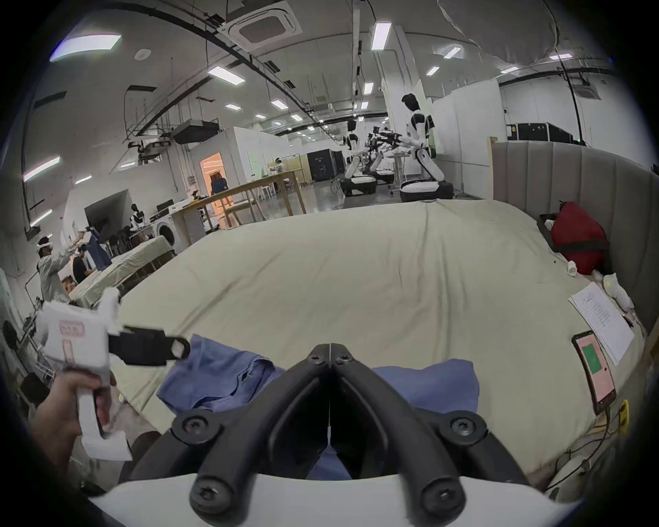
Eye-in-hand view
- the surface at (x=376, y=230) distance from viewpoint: 68.7 centimetres
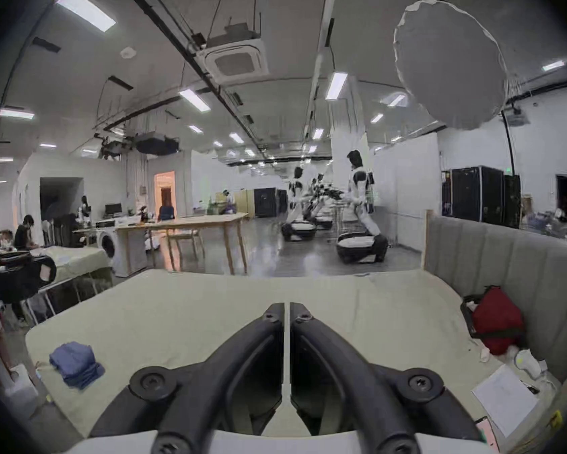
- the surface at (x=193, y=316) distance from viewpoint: 71.0 centimetres
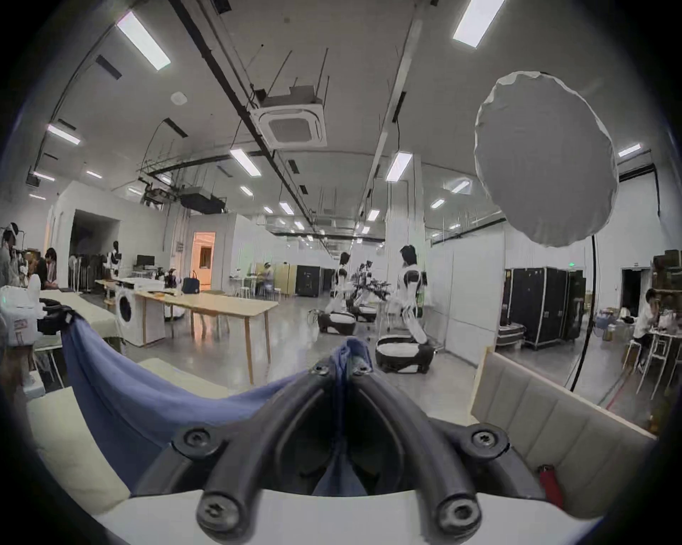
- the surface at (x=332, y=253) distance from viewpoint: 829.0 centimetres
